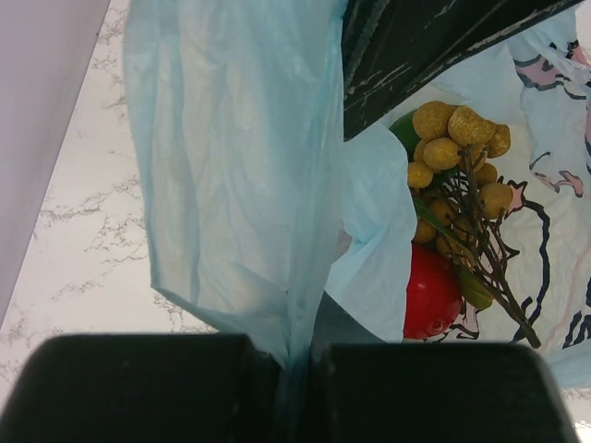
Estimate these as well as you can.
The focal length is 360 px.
From the viewpoint of this shot, is the point at (428, 297) under 20 in away? (Y/N)
Y
From the viewpoint of this shot, is the point at (433, 233) under 7 in away? (Y/N)
N
From the viewpoint of this shot, is the point at (403, 90) under 6 in away? (Y/N)
Y
From the viewpoint of this shot, is the point at (123, 22) under 8.2 in away? (Y/N)
N
From the viewpoint of this shot, is the point at (474, 214) under 5.6 in away? (Y/N)
N
